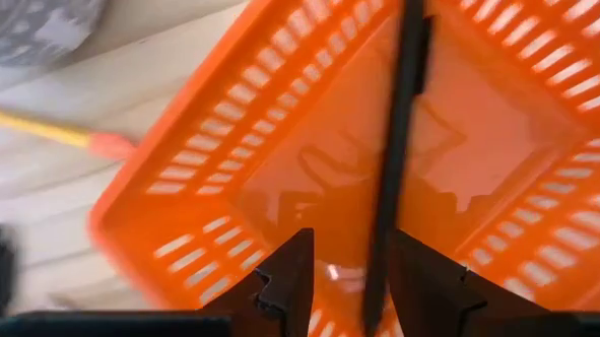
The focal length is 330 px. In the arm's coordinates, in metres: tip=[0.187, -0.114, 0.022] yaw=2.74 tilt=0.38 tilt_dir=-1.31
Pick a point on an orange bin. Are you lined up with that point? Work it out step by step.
Orange bin: at (251, 167)
Where the gripper would land: (365, 224)
Error right in the picture ≈ -0.047 m
Error up in the picture ≈ 0.024 m
Picture right, in the arm's axes = (cos(yaw), sin(yaw)) = (cos(2.74), sin(2.74)) = (-0.920, 0.391)
Picture up, in the arm's axes = (-sin(yaw), cos(yaw)) = (-0.391, -0.920)
Move = error right × picture right + error up × picture up = -0.047 × (-0.920, 0.391) + 0.024 × (-0.391, -0.920) = (0.034, -0.040) m
New position = tip + move = (0.187, -0.114) + (0.034, -0.040) = (0.221, -0.154) m
Distance to move = √(0.034² + (-0.040)²) = 0.052 m
Lined up (within 0.02 m)? 0.052 ≥ 0.02, so no
